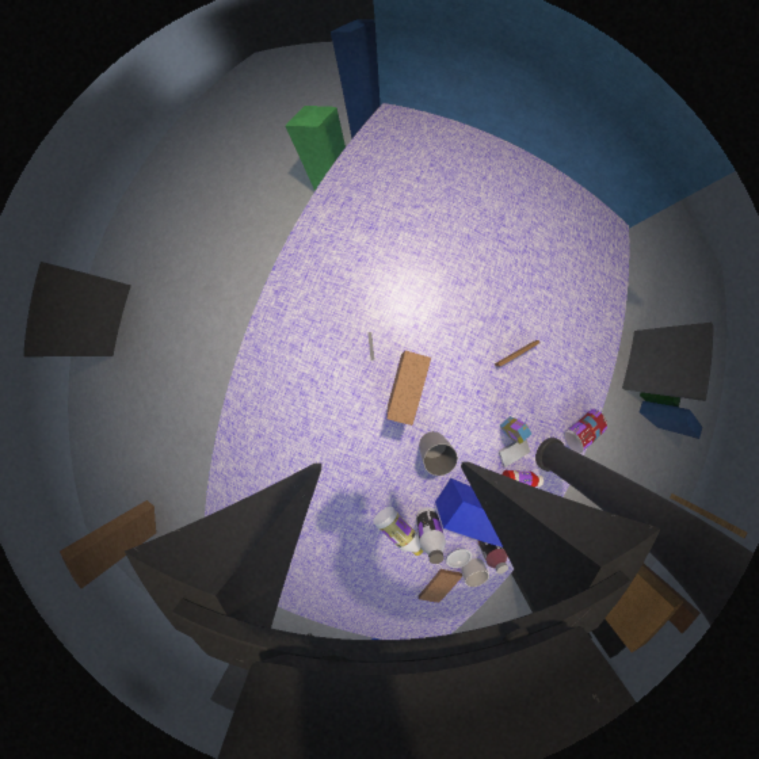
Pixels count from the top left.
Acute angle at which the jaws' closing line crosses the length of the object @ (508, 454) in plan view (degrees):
26
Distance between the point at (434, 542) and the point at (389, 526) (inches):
4.6
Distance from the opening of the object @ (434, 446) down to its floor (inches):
3.7
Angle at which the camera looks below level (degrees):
86
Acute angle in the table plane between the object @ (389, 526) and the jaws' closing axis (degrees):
51
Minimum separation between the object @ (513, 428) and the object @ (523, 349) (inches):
4.9
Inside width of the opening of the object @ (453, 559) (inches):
2.5
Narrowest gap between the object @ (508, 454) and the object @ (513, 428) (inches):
1.1
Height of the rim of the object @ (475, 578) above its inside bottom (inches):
2.0
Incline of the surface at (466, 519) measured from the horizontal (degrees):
0
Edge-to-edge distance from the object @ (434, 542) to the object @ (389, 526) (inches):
0.5
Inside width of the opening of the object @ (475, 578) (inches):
2.7
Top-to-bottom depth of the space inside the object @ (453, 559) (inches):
0.5
